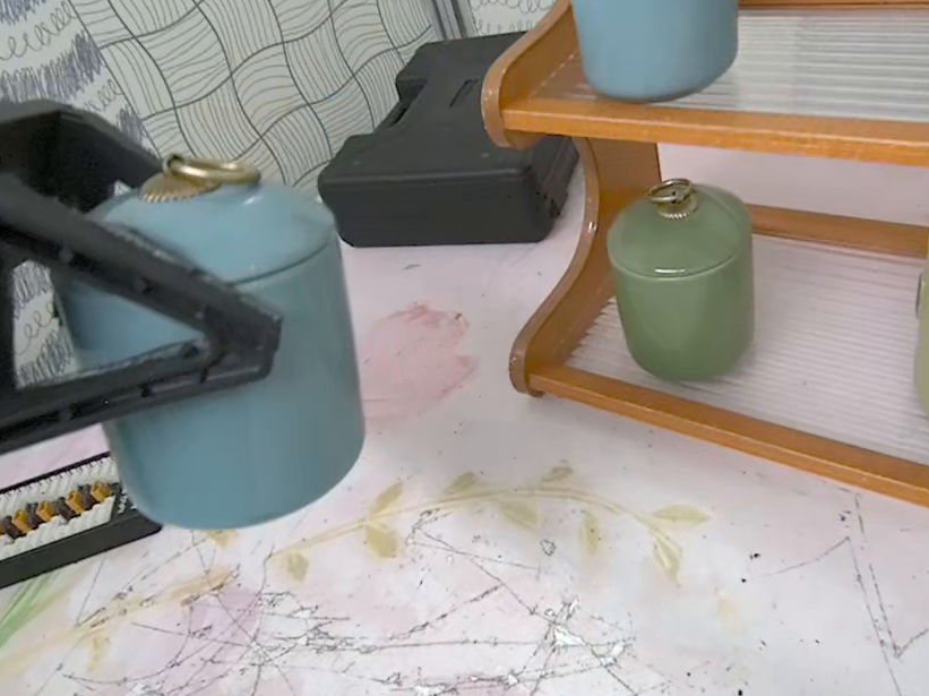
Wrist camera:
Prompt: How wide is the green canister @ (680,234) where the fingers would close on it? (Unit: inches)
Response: 2.7 in

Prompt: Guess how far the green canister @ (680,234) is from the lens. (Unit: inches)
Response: 14.9 in

